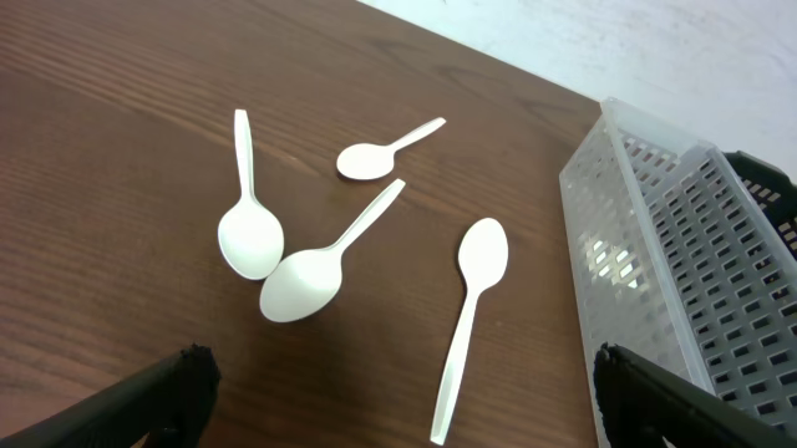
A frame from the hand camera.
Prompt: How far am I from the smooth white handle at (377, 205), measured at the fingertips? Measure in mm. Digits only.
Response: 219

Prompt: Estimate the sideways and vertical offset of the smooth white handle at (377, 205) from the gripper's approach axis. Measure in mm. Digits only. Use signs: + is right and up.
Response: [-18, -51]

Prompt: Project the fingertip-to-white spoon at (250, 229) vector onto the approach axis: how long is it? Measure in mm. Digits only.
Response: 149

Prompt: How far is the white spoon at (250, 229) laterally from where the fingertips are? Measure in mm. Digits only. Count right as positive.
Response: -91

